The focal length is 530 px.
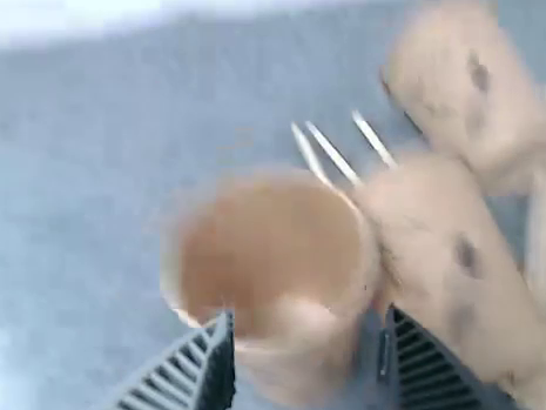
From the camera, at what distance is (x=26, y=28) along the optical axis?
17.12 inches

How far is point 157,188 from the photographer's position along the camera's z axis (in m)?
0.310

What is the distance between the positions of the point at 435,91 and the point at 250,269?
136mm

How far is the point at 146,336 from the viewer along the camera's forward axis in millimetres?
257

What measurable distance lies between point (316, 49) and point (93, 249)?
7.65 inches

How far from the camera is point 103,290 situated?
275 millimetres

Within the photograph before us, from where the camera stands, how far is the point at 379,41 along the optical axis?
35.9 centimetres

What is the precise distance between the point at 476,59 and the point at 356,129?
7.9 centimetres

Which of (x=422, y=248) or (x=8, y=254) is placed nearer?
(x=422, y=248)

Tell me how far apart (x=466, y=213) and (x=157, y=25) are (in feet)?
0.960

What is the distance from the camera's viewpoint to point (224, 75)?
0.360 m

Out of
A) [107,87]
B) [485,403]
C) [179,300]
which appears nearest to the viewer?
[485,403]

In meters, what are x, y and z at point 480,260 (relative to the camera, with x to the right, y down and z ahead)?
(0.075, 0.020, 0.188)

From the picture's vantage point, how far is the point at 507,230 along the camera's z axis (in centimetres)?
26.4

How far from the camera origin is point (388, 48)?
357 mm

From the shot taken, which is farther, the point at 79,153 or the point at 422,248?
the point at 79,153

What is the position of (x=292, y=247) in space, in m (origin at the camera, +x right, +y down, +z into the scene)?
(0.009, 0.018, 0.226)

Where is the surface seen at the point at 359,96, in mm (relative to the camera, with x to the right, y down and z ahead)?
(54, -67, 332)

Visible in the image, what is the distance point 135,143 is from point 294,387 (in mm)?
195

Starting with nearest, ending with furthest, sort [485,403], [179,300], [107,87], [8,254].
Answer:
[485,403] → [179,300] → [8,254] → [107,87]

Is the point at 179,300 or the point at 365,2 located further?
the point at 365,2

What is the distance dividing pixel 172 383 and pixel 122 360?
0.165m

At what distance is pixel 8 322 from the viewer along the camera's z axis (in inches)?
10.71
